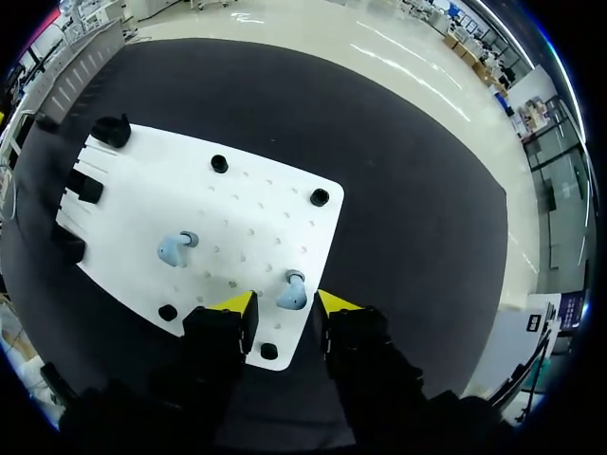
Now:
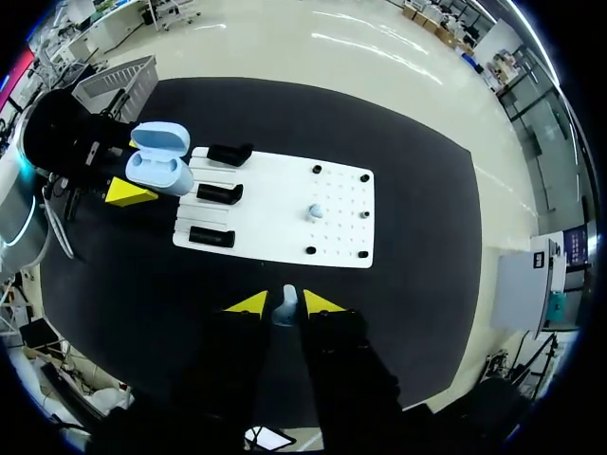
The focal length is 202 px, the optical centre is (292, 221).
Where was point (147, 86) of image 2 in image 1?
[106, 50]
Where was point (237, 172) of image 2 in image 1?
[118, 157]
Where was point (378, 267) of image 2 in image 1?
[302, 373]
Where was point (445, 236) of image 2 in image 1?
[450, 324]
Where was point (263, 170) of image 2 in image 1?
[143, 156]
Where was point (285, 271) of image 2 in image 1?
[138, 326]
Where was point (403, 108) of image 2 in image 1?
[428, 103]
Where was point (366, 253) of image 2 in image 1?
[274, 352]
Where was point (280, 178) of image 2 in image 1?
[158, 173]
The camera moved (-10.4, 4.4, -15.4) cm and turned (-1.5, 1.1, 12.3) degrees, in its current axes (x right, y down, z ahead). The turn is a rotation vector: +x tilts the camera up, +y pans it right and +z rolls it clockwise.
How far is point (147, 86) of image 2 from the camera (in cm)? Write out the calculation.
In image 1: (106, 50)
Lens distortion: too large to triangulate
Depth by eye ~ 26.8 cm
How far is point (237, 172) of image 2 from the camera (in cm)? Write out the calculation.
In image 1: (118, 157)
Lens distortion: too large to triangulate
Depth by eye ~ 28.2 cm
